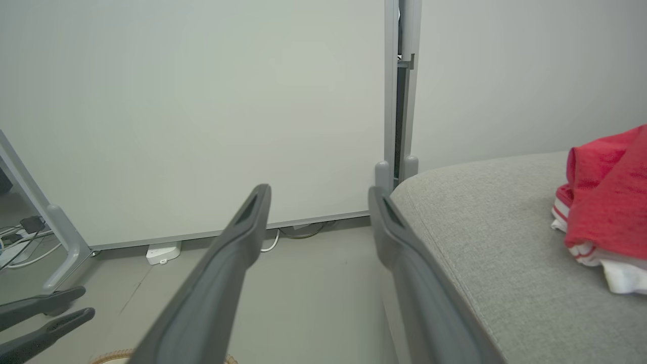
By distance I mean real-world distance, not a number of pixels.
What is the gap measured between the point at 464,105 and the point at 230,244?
2.296ft

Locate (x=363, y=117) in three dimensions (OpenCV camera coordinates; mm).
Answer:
(105, -155, 610)

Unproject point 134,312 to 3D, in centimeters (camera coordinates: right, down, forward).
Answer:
(-48.0, 34.2, 61.5)

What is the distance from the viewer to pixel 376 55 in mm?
543

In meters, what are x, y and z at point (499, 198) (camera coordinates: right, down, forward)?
(0.216, 0.023, 0.294)

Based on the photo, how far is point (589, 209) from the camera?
186mm

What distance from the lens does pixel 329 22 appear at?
1.659 feet

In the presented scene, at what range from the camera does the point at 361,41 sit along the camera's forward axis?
1.730ft

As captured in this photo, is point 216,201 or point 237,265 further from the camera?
point 216,201

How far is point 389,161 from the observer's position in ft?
2.219

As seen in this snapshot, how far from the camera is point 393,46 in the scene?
537 millimetres

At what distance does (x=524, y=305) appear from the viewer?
189mm

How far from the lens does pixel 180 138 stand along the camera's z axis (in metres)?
0.603

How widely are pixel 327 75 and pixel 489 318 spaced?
517 millimetres

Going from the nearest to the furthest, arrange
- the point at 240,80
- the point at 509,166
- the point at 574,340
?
the point at 574,340 < the point at 509,166 < the point at 240,80

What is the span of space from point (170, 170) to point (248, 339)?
1.499ft

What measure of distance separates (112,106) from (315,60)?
47.9cm

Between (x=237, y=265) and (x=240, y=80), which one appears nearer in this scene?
(x=237, y=265)

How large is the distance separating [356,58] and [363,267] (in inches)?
20.55

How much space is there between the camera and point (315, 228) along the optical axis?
2.688ft

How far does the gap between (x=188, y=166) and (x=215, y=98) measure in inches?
7.78

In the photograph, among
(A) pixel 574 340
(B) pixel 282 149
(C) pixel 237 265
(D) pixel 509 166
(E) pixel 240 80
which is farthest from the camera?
(B) pixel 282 149

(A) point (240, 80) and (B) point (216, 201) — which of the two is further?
(B) point (216, 201)
